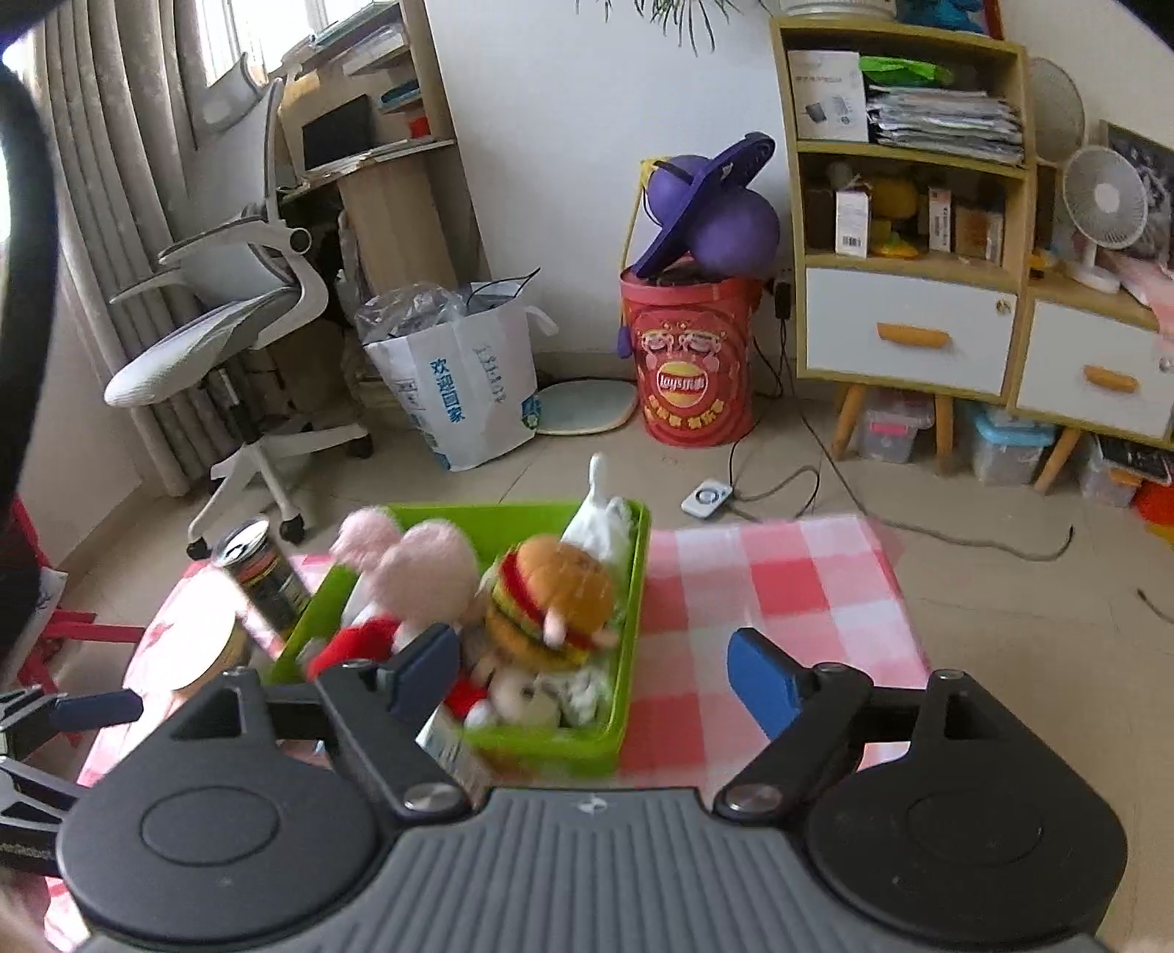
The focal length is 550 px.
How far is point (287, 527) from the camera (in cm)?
108.9
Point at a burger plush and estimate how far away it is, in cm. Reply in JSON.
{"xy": [552, 603], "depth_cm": 29.8}
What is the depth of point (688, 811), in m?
0.055
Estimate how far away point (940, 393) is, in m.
0.788
